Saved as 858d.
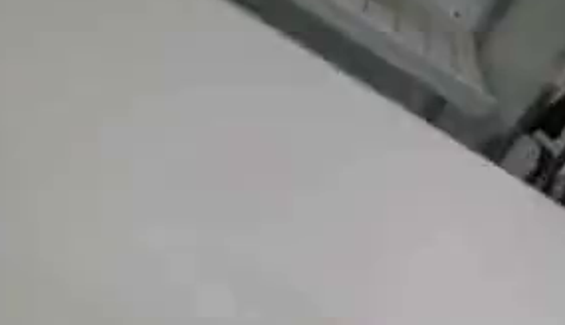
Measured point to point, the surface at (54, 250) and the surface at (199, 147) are 125 mm apart.
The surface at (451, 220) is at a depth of 474 mm.
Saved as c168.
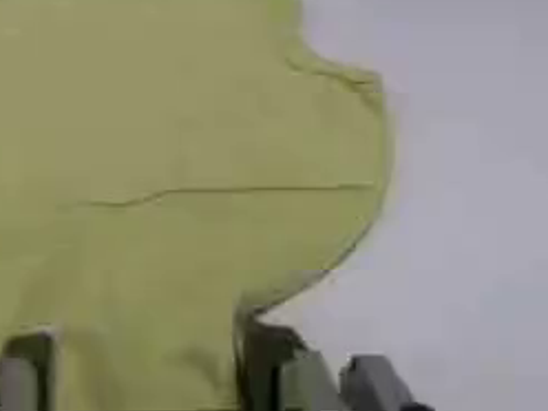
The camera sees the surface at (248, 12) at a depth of 455 mm.
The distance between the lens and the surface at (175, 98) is 353 mm.
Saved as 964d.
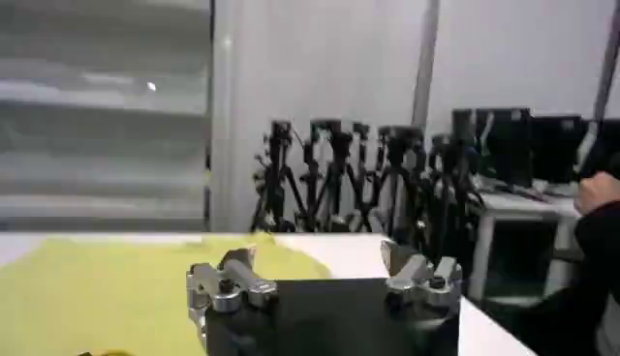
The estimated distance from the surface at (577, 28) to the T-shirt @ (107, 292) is 2795 mm.
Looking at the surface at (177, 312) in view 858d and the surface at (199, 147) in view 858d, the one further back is the surface at (199, 147) in view 858d.
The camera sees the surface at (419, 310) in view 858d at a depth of 360 mm.
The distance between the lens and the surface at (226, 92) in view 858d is 456 mm.
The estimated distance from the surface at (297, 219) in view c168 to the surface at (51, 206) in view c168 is 91 mm.
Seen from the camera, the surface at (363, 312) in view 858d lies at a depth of 335 mm.
